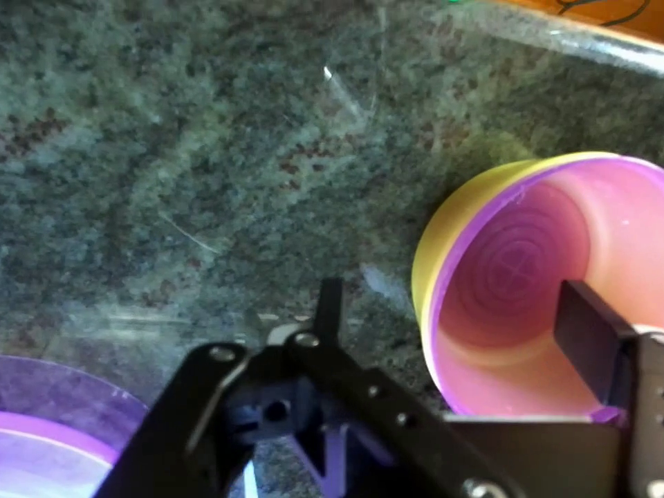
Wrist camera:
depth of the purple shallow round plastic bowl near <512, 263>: 9.0 in.
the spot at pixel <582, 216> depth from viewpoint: 8.5 in.
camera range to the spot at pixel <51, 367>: 8.3 in.
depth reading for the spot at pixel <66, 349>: 8.2 in.
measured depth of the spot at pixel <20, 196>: 7.4 in.
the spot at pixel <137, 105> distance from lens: 7.3 in.
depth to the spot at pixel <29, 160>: 7.2 in.
